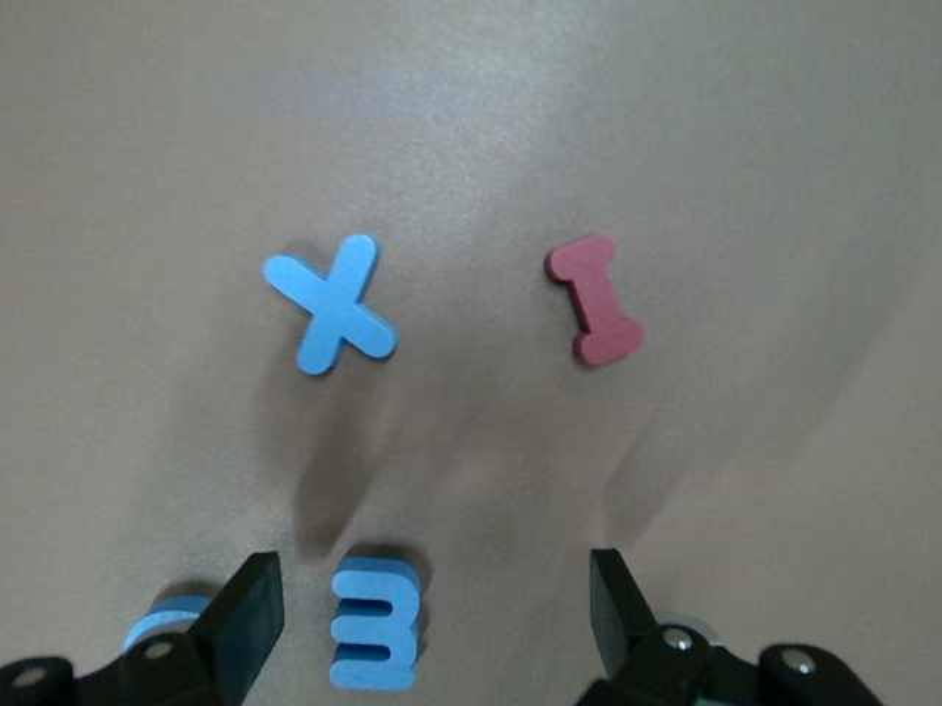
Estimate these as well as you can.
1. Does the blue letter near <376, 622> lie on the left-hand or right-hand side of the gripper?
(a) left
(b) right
(a) left
